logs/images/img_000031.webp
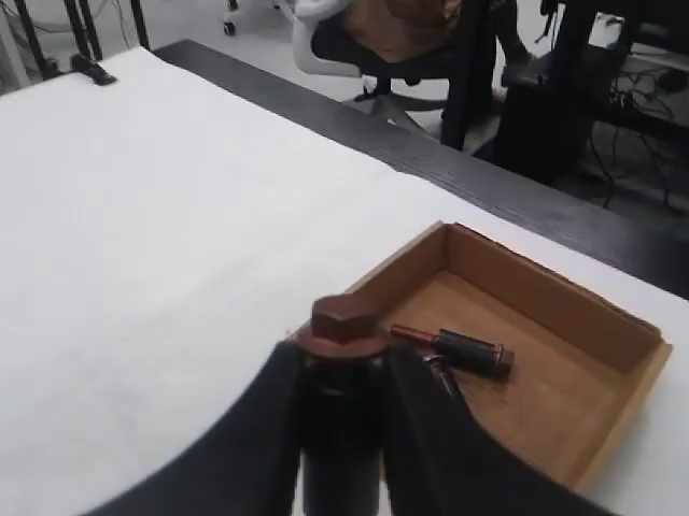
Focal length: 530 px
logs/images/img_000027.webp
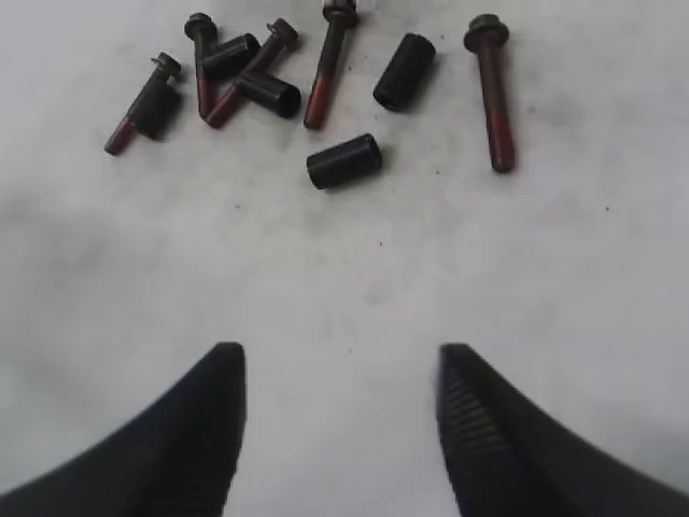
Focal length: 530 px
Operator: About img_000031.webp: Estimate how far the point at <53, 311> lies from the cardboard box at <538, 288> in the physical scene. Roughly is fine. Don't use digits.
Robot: three hundred sixteen millimetres
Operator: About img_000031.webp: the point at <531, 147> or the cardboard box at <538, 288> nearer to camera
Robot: the cardboard box at <538, 288>
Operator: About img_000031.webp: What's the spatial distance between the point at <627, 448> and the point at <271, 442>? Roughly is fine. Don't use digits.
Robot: two hundred seventy-five millimetres
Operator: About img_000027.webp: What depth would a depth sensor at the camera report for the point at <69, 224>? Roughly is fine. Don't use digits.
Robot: three hundred forty-one millimetres
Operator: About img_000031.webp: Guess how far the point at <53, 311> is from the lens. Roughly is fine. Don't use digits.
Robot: three hundred fifty-two millimetres
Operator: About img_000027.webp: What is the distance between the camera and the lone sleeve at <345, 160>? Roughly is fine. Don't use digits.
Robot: two hundred fifty millimetres
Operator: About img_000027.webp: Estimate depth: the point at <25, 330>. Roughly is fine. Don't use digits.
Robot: three hundred twenty-two millimetres
